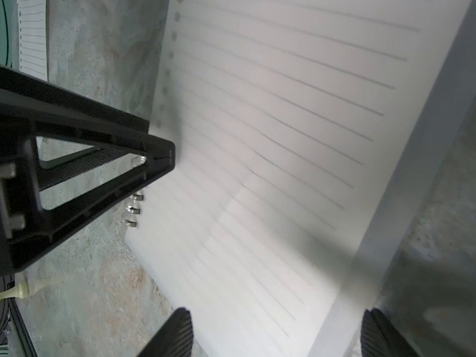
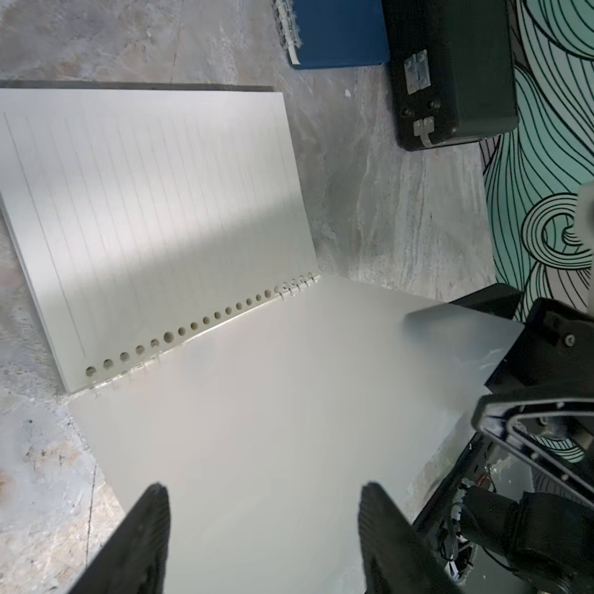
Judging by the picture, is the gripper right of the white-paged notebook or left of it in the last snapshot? right
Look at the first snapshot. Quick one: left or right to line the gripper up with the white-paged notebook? right
